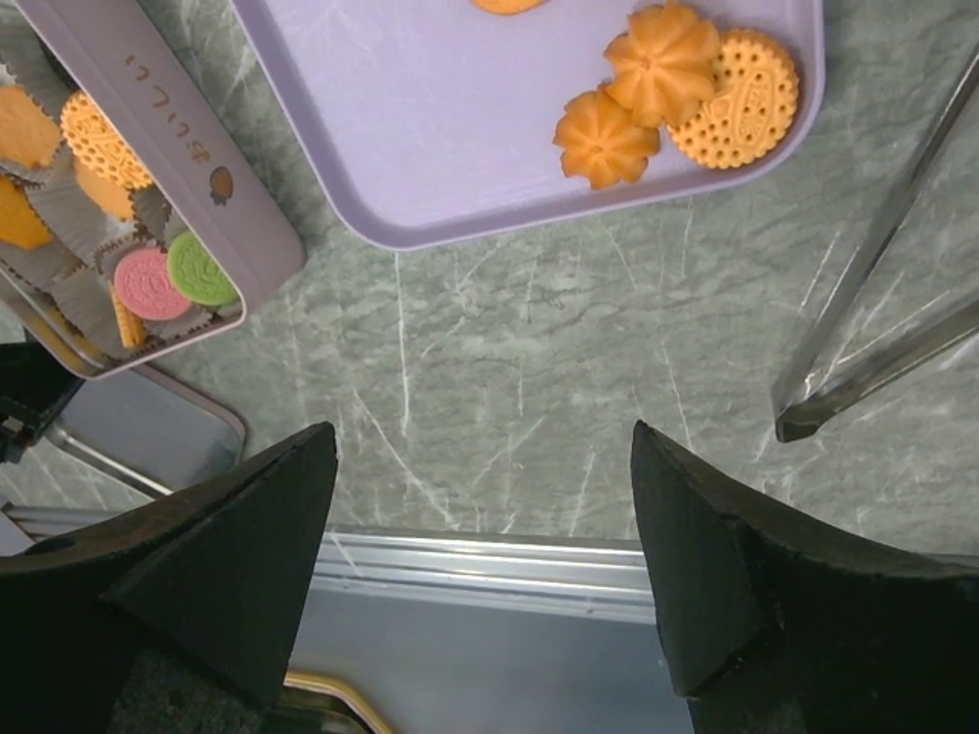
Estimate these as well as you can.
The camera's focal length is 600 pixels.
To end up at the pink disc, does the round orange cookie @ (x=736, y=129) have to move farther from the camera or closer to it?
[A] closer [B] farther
[B]
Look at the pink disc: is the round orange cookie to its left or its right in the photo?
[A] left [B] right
[B]
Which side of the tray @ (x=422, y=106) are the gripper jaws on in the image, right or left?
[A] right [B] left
[A]
